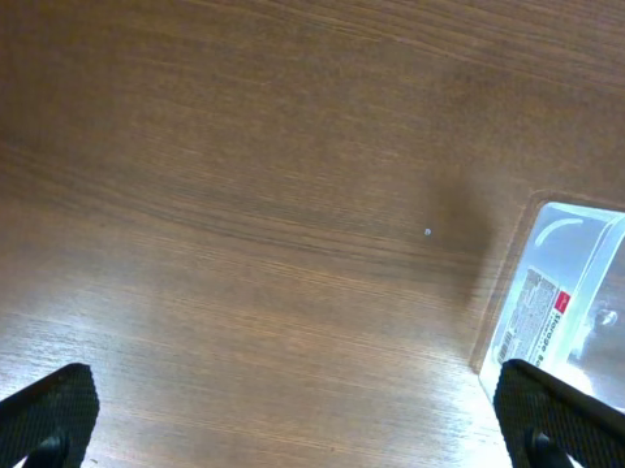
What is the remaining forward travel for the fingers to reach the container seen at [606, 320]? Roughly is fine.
Approx. 21 centimetres
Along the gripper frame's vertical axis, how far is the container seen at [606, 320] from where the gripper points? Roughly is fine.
14 centimetres down
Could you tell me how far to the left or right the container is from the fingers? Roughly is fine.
25 centimetres to the right
